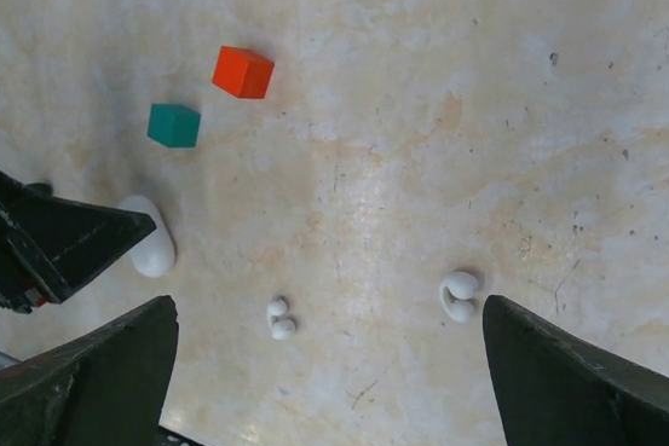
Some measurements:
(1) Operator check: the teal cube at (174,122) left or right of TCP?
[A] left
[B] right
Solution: [A] left
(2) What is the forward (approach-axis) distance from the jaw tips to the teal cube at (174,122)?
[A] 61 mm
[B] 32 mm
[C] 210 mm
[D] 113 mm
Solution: [C] 210 mm
